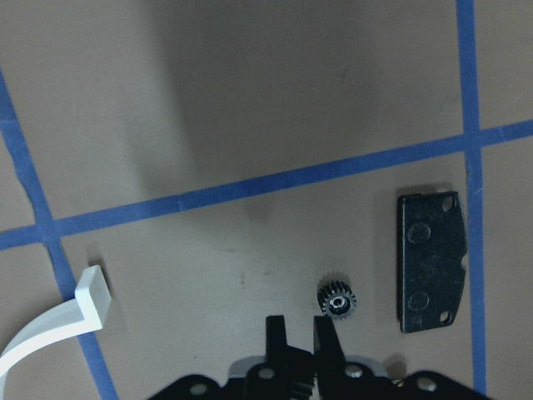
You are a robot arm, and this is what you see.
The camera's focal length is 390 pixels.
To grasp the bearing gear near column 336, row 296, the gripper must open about 2 centimeters.
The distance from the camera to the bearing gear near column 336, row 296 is 23 centimeters.
